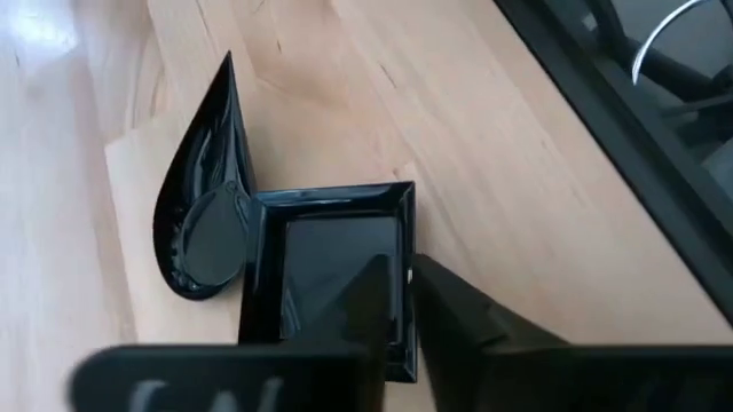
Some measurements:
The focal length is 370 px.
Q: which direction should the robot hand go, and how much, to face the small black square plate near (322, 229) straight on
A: left 2.7 cm, then up 0.2 cm
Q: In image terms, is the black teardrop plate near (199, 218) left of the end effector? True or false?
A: true
